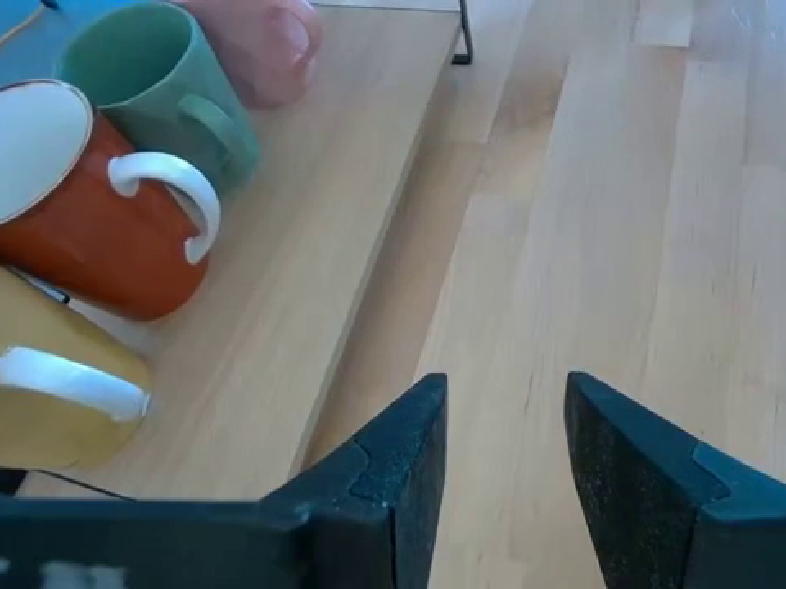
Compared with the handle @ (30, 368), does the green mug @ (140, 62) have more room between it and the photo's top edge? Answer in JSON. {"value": "no"}
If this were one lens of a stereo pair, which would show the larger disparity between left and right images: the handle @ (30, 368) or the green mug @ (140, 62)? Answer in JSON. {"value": "the handle"}
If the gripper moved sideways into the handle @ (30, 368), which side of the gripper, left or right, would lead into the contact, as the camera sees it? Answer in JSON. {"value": "left"}
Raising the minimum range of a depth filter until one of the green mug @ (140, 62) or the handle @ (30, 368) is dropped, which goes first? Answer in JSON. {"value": "the handle"}
